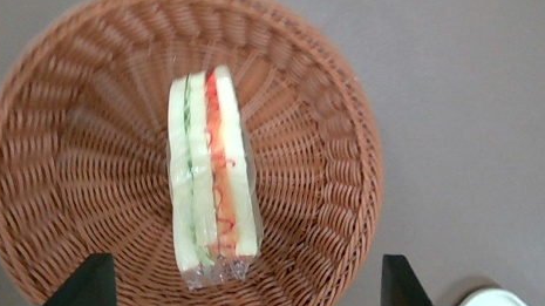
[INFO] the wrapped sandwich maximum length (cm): 14.9
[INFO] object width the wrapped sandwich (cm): 5.4
